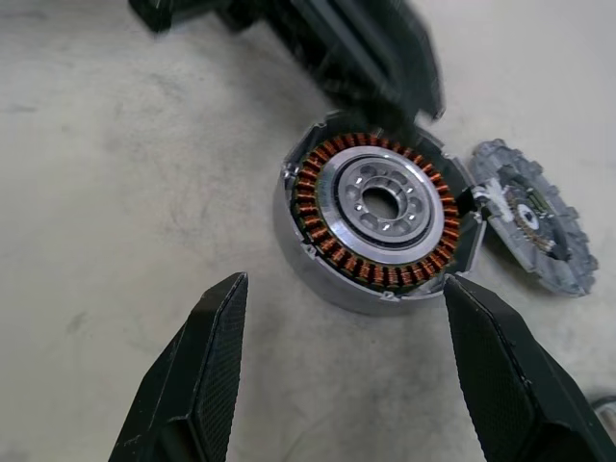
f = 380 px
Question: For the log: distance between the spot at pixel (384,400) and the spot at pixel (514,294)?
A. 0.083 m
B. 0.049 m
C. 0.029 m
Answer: A.

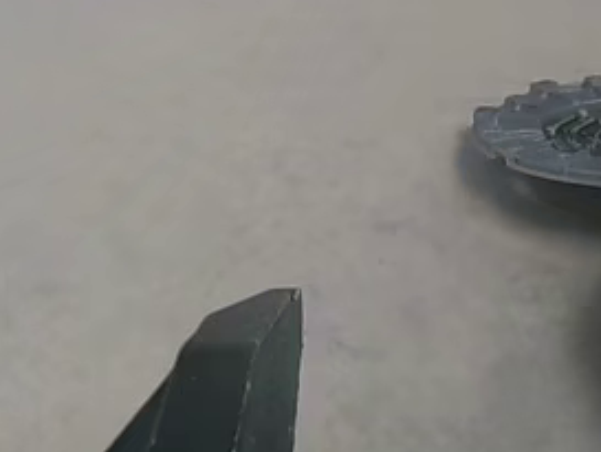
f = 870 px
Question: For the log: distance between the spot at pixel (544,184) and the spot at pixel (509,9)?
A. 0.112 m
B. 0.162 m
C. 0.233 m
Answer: A.

